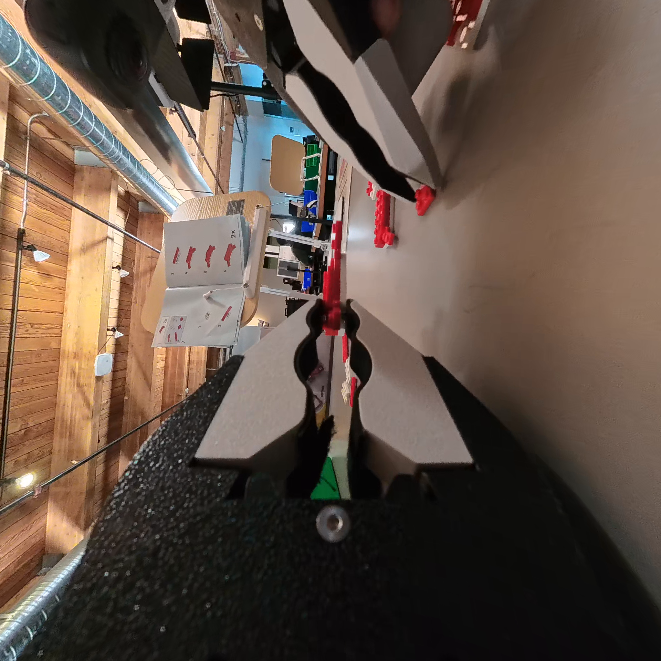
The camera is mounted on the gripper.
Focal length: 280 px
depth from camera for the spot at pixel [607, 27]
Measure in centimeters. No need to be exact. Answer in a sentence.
The camera is 7 cm from the spot at pixel [607, 27].
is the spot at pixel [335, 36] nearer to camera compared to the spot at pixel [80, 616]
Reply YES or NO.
NO
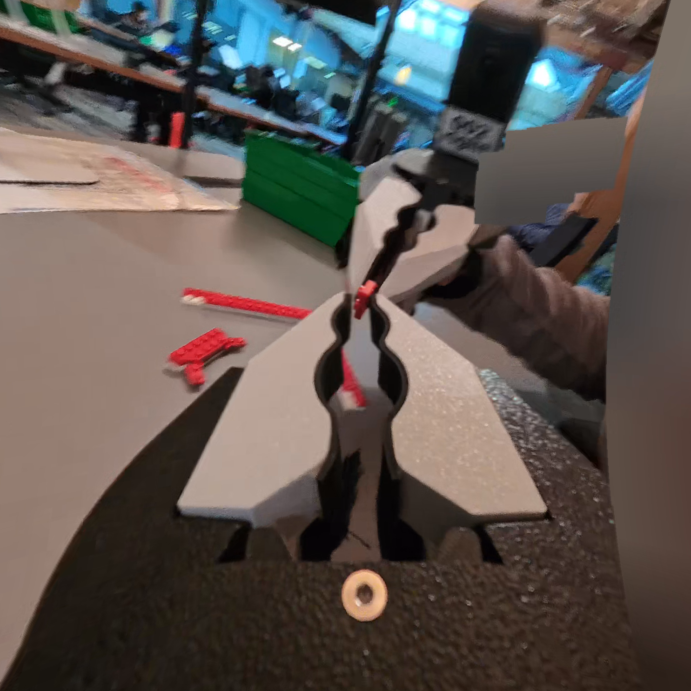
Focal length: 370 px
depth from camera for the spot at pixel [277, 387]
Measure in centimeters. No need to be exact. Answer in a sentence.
The camera is 9 cm from the spot at pixel [277, 387].
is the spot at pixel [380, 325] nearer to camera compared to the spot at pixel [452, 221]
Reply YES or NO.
YES
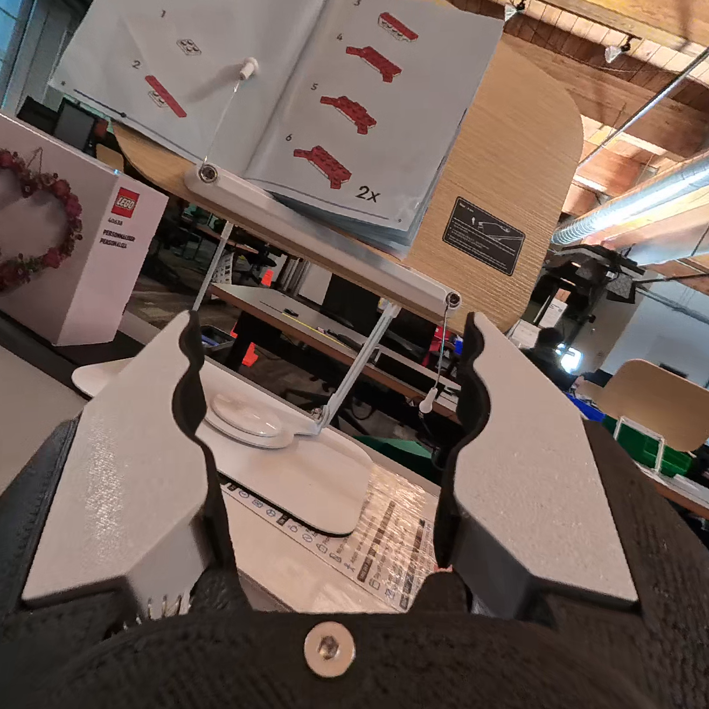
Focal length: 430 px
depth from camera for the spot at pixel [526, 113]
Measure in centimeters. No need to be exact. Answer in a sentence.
The camera is 37 cm from the spot at pixel [526, 113].
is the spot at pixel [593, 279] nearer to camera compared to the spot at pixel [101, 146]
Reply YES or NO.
YES
